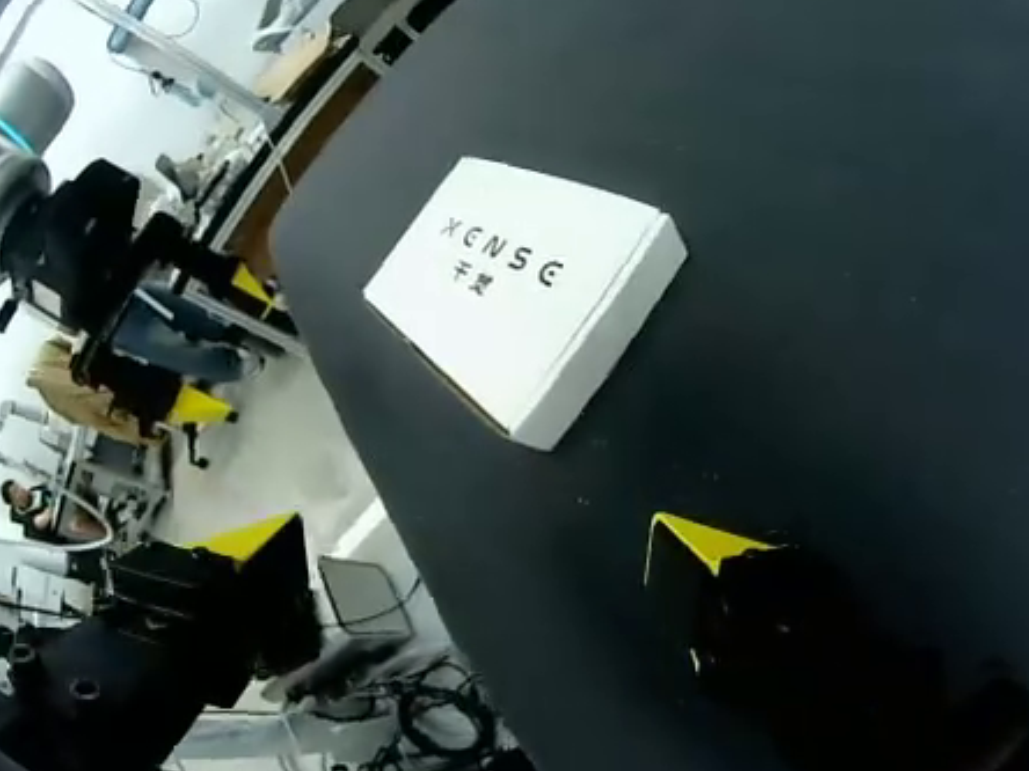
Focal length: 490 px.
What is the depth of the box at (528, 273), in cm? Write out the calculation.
Physical size ≈ 14.7 cm
Edge pixels: (448, 381), (592, 188)
Size in the image = √((592 − 448)² + (381 − 188)²) = 241 px
Depth = focal length × physical size ÷ size in the image = 490 × 14.7 ÷ 241 = 29.9 cm
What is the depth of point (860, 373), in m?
0.176
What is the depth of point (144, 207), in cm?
261.2
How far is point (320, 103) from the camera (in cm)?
132.1
